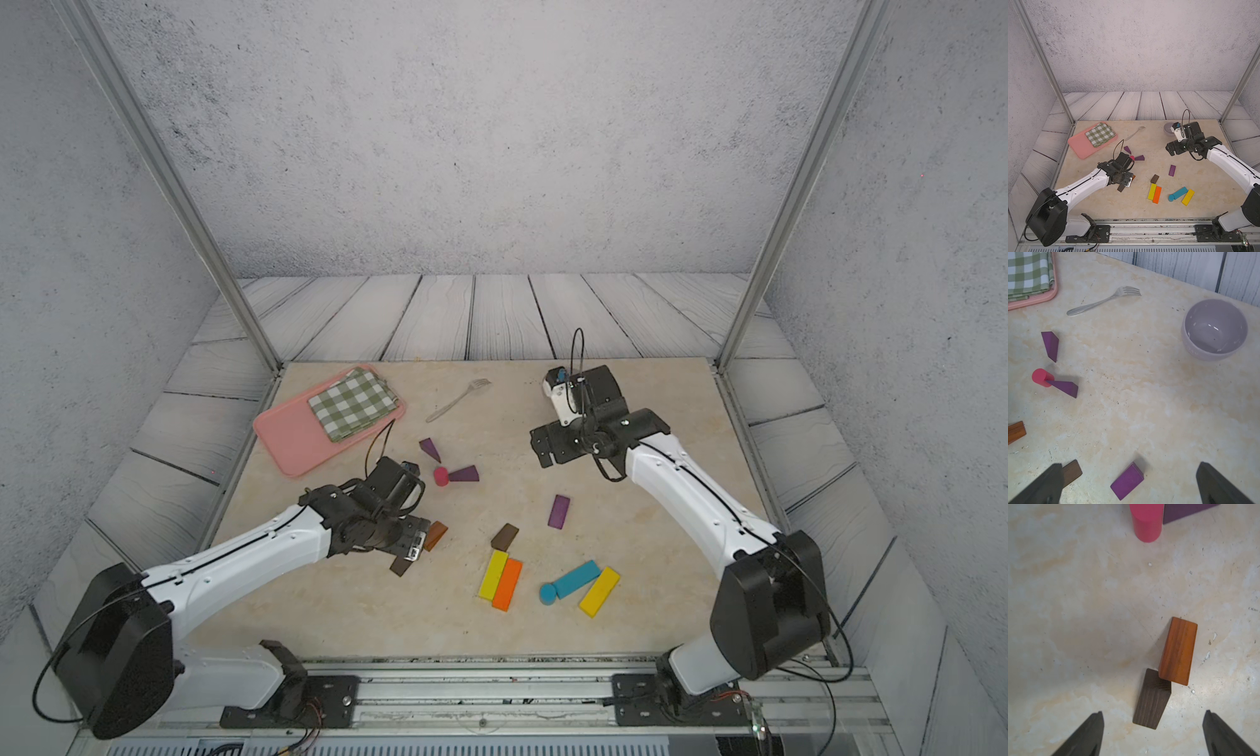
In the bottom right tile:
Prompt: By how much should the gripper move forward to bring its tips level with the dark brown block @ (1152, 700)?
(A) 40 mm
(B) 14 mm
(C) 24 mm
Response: A

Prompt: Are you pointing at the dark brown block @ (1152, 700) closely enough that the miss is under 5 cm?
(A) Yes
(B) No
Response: A

